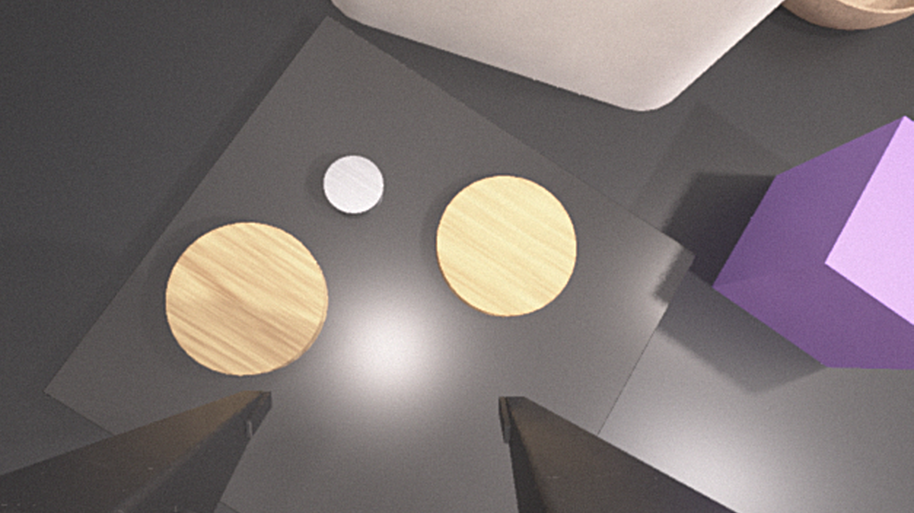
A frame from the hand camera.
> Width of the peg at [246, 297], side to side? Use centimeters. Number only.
4.9
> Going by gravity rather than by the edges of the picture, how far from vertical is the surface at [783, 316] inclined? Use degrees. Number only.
0
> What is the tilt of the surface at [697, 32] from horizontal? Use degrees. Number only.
90
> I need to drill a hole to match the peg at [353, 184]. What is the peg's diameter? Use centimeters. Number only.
2.0
